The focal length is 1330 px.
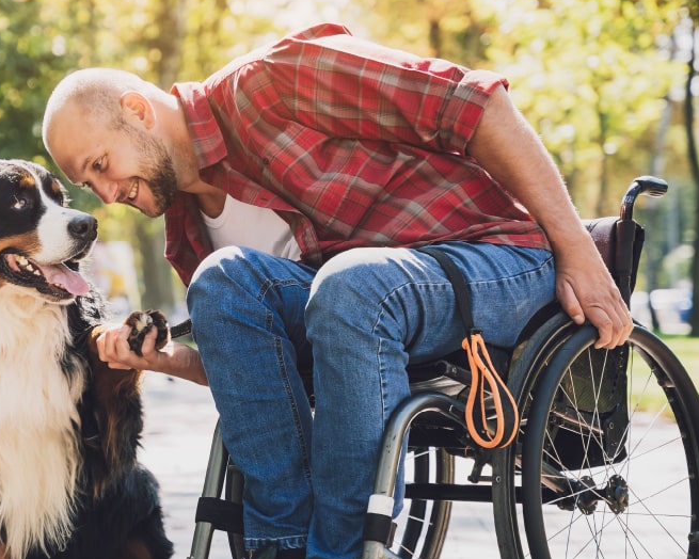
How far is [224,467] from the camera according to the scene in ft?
10.7

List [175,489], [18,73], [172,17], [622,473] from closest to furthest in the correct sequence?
[622,473], [175,489], [18,73], [172,17]

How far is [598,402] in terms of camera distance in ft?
11.2

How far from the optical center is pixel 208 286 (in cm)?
305

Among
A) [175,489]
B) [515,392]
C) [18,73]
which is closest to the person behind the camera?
[515,392]

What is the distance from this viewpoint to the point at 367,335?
2.86 m

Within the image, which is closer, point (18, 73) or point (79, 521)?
point (79, 521)

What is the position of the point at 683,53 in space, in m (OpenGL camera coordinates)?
(5.93, 4.00, -23.97)

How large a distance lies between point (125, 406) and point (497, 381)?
4.24ft

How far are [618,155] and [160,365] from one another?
33.4 m

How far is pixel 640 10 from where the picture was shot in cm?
1604

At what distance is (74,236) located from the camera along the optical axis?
3797 millimetres

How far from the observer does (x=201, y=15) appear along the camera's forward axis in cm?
2731

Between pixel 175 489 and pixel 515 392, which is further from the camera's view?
pixel 175 489

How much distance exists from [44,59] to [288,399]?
1690 centimetres

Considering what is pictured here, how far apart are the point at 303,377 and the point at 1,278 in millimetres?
1114

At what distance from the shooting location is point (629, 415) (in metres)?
3.54

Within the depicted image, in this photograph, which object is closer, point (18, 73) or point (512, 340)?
point (512, 340)

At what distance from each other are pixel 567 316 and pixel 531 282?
0.40 ft

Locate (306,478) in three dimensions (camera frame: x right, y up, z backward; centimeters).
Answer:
(-10, -46, -309)

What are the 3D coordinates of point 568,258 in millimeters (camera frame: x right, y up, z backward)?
(533, 50, -3262)

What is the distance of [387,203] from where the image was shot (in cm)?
333

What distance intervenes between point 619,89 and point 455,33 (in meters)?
4.08
